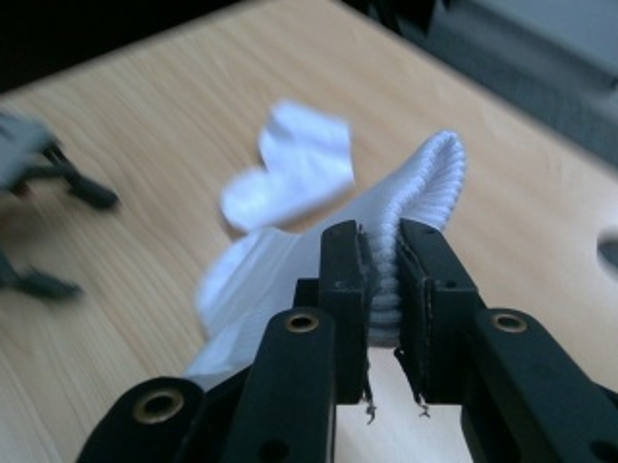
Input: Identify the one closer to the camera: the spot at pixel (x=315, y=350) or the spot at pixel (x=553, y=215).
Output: The spot at pixel (x=315, y=350).
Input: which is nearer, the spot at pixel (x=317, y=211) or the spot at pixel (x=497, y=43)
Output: The spot at pixel (x=317, y=211).
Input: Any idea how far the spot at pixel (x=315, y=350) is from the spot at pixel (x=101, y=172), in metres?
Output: About 0.413 metres.
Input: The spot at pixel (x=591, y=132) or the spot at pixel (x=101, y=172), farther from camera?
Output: The spot at pixel (x=591, y=132).
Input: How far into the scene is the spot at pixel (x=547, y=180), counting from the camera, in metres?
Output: About 0.402 metres.
